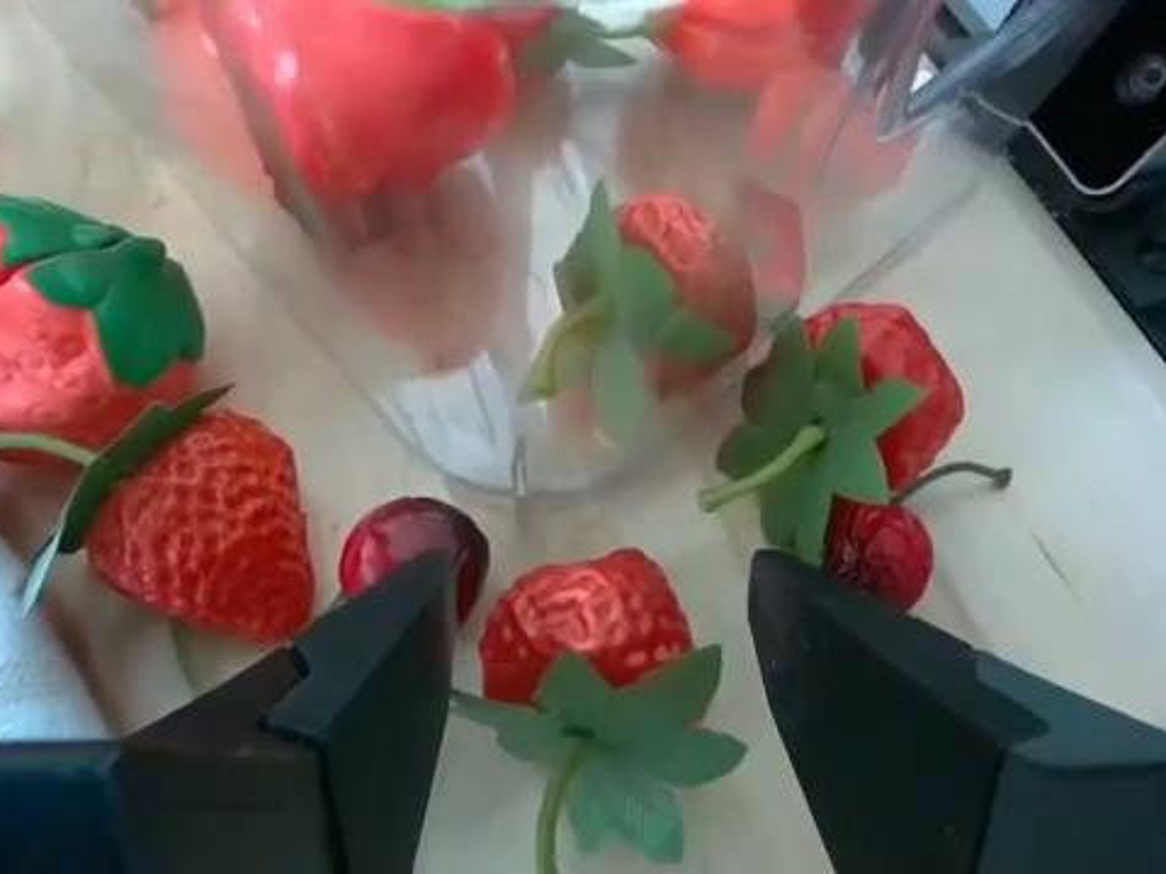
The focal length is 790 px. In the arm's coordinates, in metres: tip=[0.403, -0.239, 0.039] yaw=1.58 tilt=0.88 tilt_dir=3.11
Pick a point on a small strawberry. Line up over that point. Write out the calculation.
Small strawberry: pixel (584, 617)
Going straight down, the gripper lands at: (606, 581)
Gap right in the picture ~ -0.003 m
Gap up in the picture ~ -0.006 m
Picture right, in the arm's axes = (cos(yaw), sin(yaw)) = (cos(1.58), sin(1.58)) = (-0.009, 1.000)
Picture up, in the arm's axes = (-sin(yaw), cos(yaw)) = (-1.000, -0.009)
Move = gap right * picture right + gap up * picture up = -0.003 * (-0.009, 1.000) + (-0.006) * (-1.000, -0.009) = (0.006, -0.003) m
New position = tip + move = (0.403, -0.239) + (0.006, -0.003) = (0.409, -0.242) m
Length of the move = sqrt(0.006**2 + (-0.003)**2) = 0.007 m
Lined up before the move (within 0.02 m)? 0.007 < 0.02, so yes
